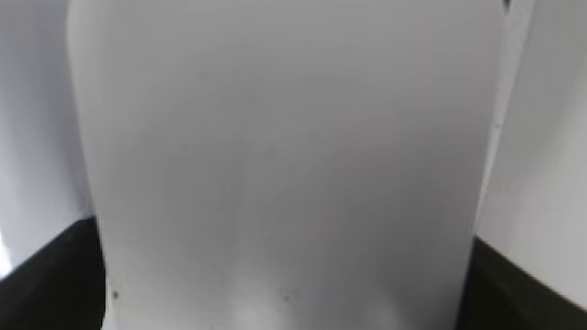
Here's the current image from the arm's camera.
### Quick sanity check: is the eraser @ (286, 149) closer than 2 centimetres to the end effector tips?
nope

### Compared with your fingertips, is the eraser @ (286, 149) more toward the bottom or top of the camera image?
top

